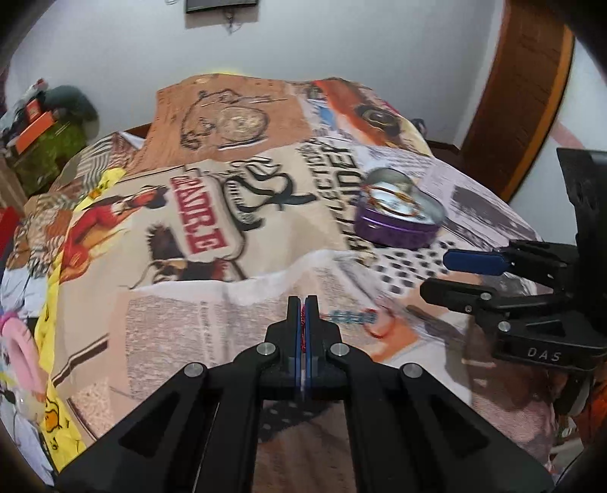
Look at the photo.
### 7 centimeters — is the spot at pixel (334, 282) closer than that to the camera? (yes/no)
no

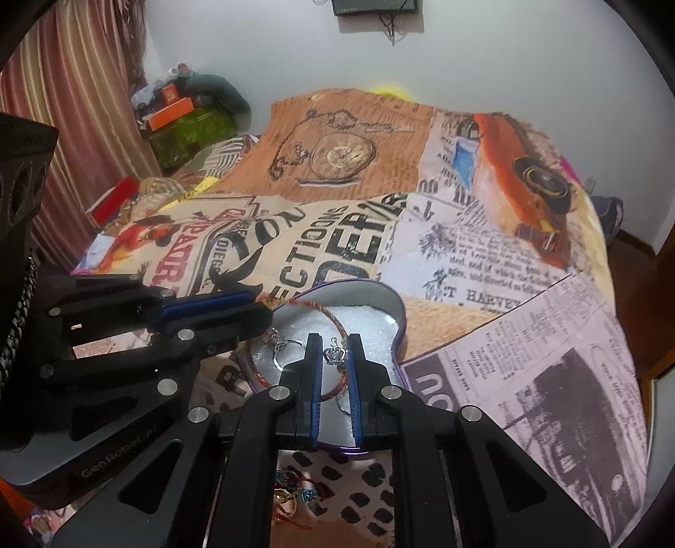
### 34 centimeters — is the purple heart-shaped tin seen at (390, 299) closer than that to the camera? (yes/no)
yes

